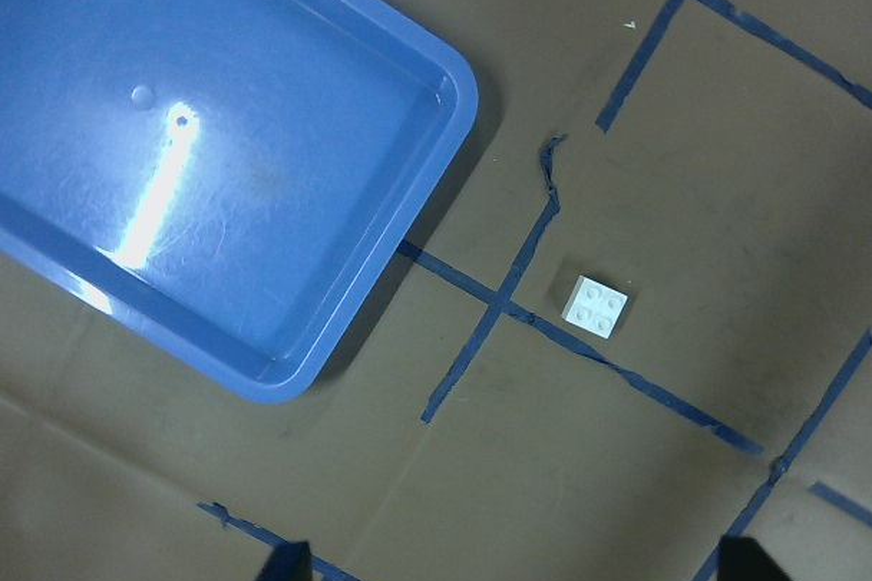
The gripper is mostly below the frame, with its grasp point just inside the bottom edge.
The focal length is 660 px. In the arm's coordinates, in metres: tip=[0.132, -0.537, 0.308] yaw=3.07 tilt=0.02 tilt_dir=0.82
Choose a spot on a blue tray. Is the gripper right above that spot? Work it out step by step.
Blue tray: at (227, 142)
Where the gripper would land: (486, 348)
Offset right in the image ≈ -0.172 m
Offset up in the image ≈ 0.145 m
Image right, in the arm's axes = (cos(yaw), sin(yaw)) = (cos(3.07), sin(3.07)) = (-0.997, 0.072)
Image up, in the arm's axes = (-sin(yaw), cos(yaw)) = (-0.072, -0.997)
Move = offset right · image right + offset up · image up = -0.172 · (-0.997, 0.072) + 0.145 · (-0.072, -0.997) = (0.161, -0.157) m
New position = tip + move = (0.132, -0.537) + (0.161, -0.157) = (0.293, -0.694) m
Distance to move = √(0.161² + (-0.157)²) = 0.225 m
Lined up (within 0.02 m)? 0.225 ≥ 0.02, so no
